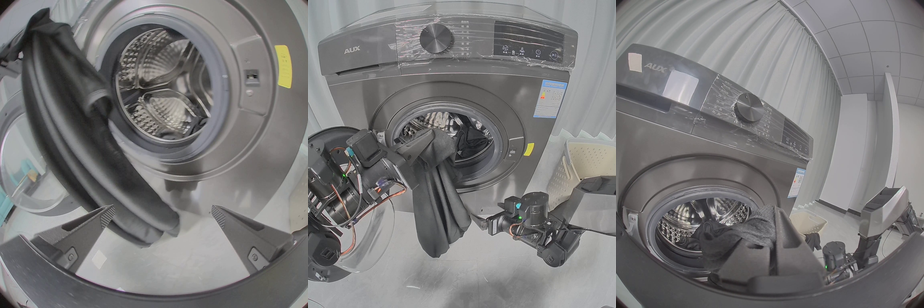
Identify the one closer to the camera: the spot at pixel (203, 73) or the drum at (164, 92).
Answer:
spot at pixel (203, 73)
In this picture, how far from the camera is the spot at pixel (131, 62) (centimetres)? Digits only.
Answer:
36.5
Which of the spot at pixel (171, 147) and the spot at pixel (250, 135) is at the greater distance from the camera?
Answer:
spot at pixel (171, 147)
